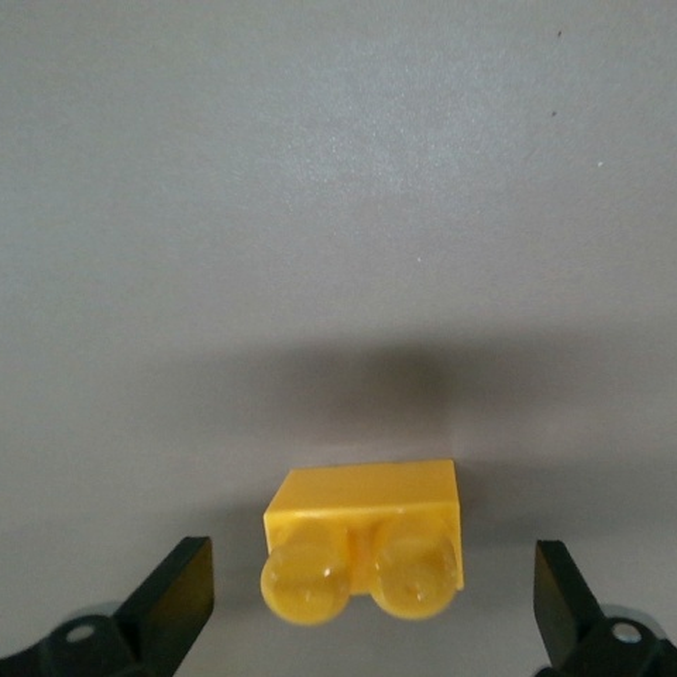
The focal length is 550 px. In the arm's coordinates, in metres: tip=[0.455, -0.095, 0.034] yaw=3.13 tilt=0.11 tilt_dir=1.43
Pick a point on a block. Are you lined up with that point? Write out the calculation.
Block: pixel (364, 542)
Where the gripper would land: (376, 551)
Error right in the image ~ -0.004 m
Error up in the image ~ 0.000 m
Image right, in the arm's axes = (cos(yaw), sin(yaw)) = (cos(3.13), sin(3.13)) = (-1.000, 0.012)
Image up, in the arm's axes = (-sin(yaw), cos(yaw)) = (-0.012, -1.000)
Move = error right * image right + error up * image up = -0.004 * (-1.000, 0.012) + 0.000 * (-0.012, -1.000) = (0.004, 0.000) m
New position = tip + move = (0.455, -0.095) + (0.004, 0.000) = (0.459, -0.095) m
Distance to move = sqrt(0.004**2 + 0.000**2) = 0.004 m
Lined up (within 0.02 m)? 0.004 < 0.02, so yes
